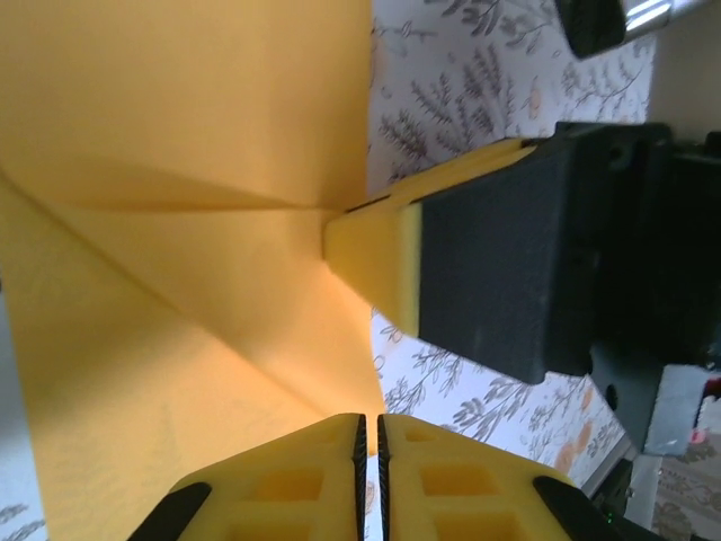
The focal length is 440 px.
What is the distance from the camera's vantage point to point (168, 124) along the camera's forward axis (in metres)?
0.10

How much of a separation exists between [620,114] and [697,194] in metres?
0.24

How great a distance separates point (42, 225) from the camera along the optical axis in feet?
0.28

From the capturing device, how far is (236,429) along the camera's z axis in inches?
4.96

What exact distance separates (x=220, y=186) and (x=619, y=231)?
0.10 m

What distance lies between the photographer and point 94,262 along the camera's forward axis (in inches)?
3.69

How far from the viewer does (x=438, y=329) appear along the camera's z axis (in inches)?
4.41

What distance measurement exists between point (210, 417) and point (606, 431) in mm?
408

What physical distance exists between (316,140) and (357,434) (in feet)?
0.28

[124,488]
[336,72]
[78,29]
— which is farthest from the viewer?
[336,72]

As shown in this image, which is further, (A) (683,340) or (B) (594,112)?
(B) (594,112)

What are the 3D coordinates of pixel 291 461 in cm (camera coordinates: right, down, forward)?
(-1.2, 3.1, 7.0)

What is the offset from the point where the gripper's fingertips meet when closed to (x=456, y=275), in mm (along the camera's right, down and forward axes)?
(21, -33, 13)

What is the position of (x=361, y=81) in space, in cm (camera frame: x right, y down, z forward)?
(-0.1, -5.9, 13.5)

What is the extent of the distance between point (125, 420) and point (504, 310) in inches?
3.75

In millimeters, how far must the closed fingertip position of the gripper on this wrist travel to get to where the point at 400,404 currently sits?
88

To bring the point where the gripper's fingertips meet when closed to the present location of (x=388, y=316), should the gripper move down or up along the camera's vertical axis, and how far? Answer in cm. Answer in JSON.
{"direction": "up", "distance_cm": 2.2}

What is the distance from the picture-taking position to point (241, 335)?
0.400 feet

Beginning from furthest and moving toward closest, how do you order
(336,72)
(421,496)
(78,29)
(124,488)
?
(336,72) > (124,488) > (78,29) > (421,496)

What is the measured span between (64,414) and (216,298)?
0.136ft

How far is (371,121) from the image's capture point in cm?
14.1

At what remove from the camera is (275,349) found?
13.1 cm

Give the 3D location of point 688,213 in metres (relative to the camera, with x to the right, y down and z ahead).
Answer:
(0.069, -0.012, 0.093)

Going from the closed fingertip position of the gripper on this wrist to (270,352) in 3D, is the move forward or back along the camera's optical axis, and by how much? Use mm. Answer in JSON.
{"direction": "forward", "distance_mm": 36}

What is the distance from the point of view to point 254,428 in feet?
0.43

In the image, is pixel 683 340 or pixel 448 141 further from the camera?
pixel 448 141

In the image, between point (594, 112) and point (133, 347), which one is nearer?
point (133, 347)
